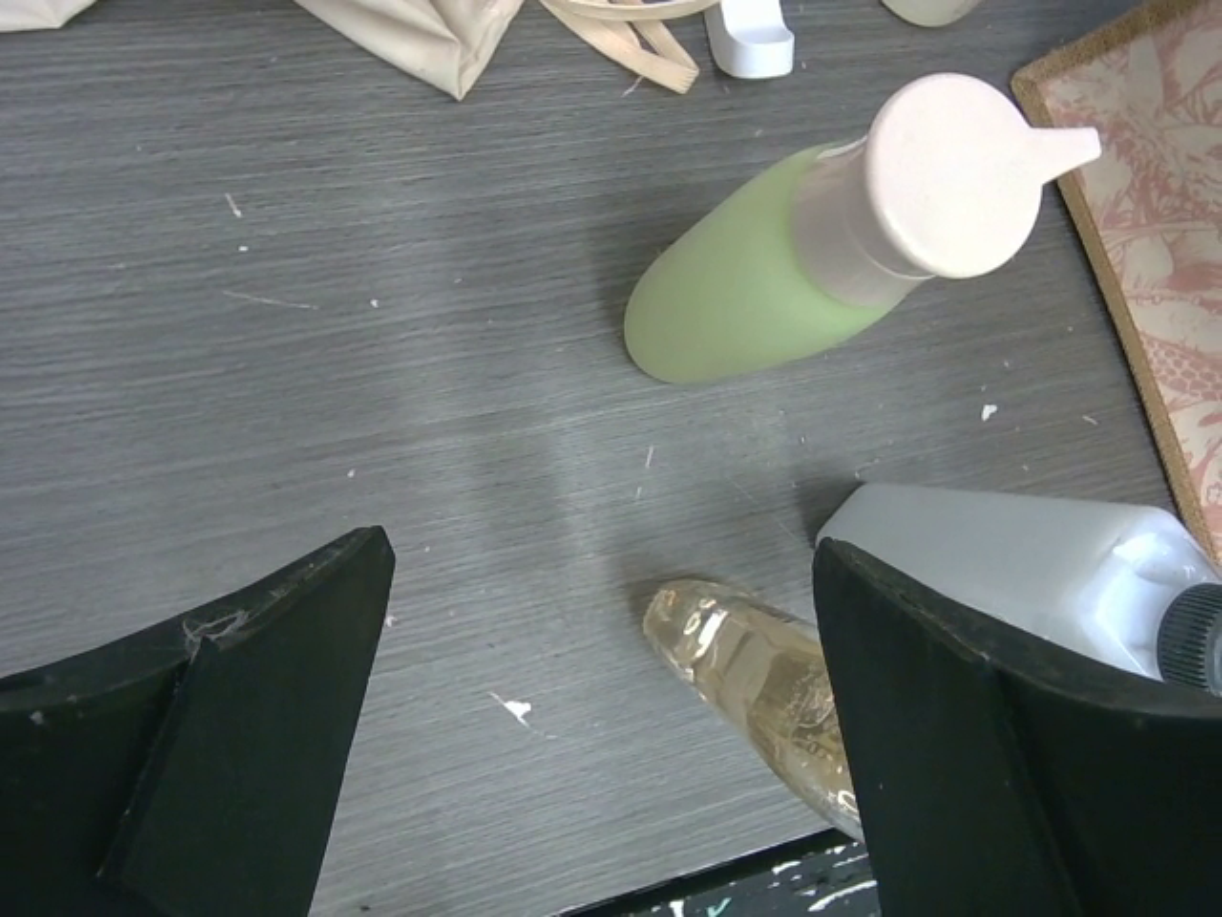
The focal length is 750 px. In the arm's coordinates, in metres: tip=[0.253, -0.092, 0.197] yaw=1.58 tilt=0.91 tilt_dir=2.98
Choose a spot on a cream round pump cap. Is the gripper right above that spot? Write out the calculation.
Cream round pump cap: pixel (961, 167)
Spot straight below the gripper: (512, 503)
Offset right in the picture ≈ 0.087 m
Offset up in the picture ≈ 0.087 m
Picture right, in the arm's axes = (cos(yaw), sin(yaw)) = (cos(1.58), sin(1.58)) = (-0.009, 1.000)
Picture up, in the arm's axes = (-sin(yaw), cos(yaw)) = (-1.000, -0.009)
Move = offset right * picture right + offset up * picture up = 0.087 * (-0.009, 1.000) + 0.087 * (-1.000, -0.009) = (-0.088, 0.086) m
New position = tip + move = (0.253, -0.092) + (-0.088, 0.086) = (0.165, -0.006) m
Length of the move = sqrt((-0.088)^2 + 0.086^2) = 0.123 m
Lined up (within 0.02 m)? 0.123 >= 0.02, so no
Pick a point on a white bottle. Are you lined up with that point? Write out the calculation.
White bottle: pixel (1110, 581)
Spot straight below the gripper: (512, 503)
Offset right in the picture ≈ 0.157 m
Offset up in the picture ≈ -0.015 m
Picture right, in the arm's axes = (cos(yaw), sin(yaw)) = (cos(1.58), sin(1.58)) = (-0.009, 1.000)
Picture up, in the arm's axes = (-sin(yaw), cos(yaw)) = (-1.000, -0.009)
Move = offset right * picture right + offset up * picture up = 0.157 * (-0.009, 1.000) + (-0.015) * (-1.000, -0.009) = (0.014, 0.157) m
New position = tip + move = (0.253, -0.092) + (0.014, 0.157) = (0.267, 0.065) m
Length of the move = sqrt(0.014^2 + 0.157^2) = 0.158 m
Lined up (within 0.02 m)? 0.158 >= 0.02, so no
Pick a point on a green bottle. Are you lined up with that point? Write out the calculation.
Green bottle: pixel (825, 239)
Spot straight below the gripper: (512, 503)
Offset right in the picture ≈ 0.067 m
Offset up in the picture ≈ 0.076 m
Picture right, in the arm's axes = (cos(yaw), sin(yaw)) = (cos(1.58), sin(1.58)) = (-0.009, 1.000)
Picture up, in the arm's axes = (-sin(yaw), cos(yaw)) = (-1.000, -0.009)
Move = offset right * picture right + offset up * picture up = 0.067 * (-0.009, 1.000) + 0.076 * (-1.000, -0.009) = (-0.077, 0.066) m
New position = tip + move = (0.253, -0.092) + (-0.077, 0.066) = (0.176, -0.026) m
Length of the move = sqrt((-0.077)^2 + 0.066^2) = 0.101 m
Lined up (within 0.02 m)? 0.101 >= 0.02, so no
